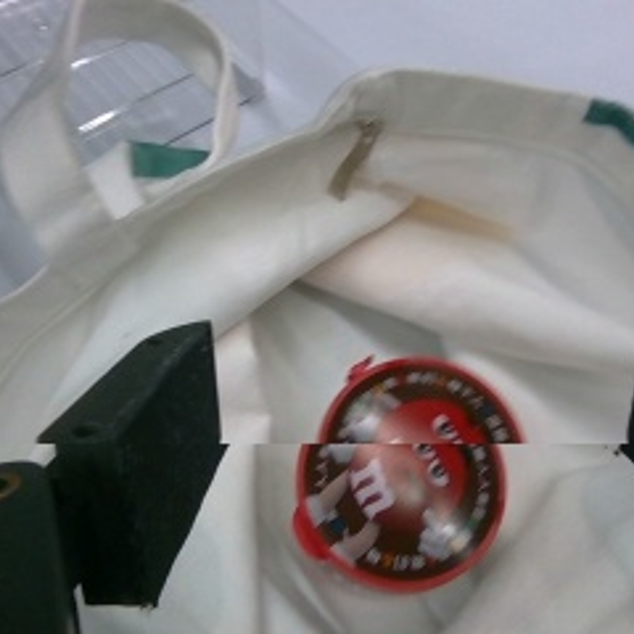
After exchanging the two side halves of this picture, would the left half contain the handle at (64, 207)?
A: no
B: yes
A

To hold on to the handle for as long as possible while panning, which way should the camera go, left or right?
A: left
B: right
A

